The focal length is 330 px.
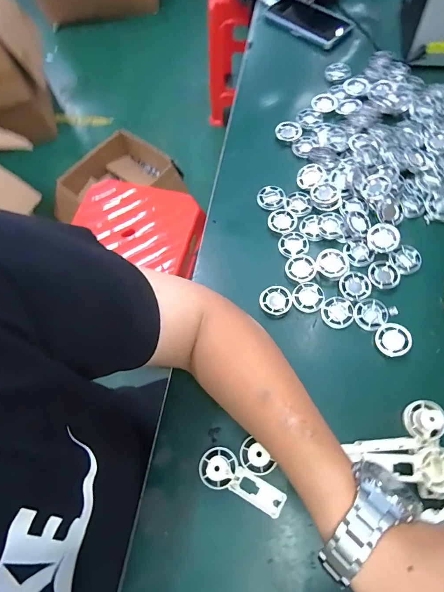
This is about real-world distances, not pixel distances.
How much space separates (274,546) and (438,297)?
13.51 inches

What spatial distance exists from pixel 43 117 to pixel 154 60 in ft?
2.12

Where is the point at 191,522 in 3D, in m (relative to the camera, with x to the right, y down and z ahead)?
(-0.031, 0.237, 0.340)

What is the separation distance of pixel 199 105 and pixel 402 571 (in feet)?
5.94

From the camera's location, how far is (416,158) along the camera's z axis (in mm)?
474

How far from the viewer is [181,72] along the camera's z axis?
5.534ft

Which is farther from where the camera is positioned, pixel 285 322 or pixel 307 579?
pixel 285 322

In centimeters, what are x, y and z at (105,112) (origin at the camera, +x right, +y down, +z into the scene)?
(-55.5, -88.6, 173.9)

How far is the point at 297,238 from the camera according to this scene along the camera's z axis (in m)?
0.45

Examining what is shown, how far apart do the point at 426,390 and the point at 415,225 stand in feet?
0.74

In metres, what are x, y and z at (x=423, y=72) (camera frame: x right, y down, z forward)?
(0.355, -0.388, 0.579)

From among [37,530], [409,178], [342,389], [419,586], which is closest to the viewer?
[419,586]

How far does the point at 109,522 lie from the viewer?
33.3 centimetres

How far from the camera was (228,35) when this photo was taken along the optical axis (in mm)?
1302

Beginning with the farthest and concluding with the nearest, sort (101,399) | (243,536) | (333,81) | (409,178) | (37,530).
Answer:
(333,81), (409,178), (243,536), (101,399), (37,530)

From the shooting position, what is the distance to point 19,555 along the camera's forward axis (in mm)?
209

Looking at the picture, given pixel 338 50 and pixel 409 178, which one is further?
pixel 338 50

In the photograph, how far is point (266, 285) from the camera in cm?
42.6

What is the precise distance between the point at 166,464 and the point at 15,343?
0.23 m

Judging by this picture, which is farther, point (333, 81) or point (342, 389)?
point (333, 81)

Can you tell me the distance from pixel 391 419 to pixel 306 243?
0.24m

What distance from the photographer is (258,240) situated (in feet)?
1.52

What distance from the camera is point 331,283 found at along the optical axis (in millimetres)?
433
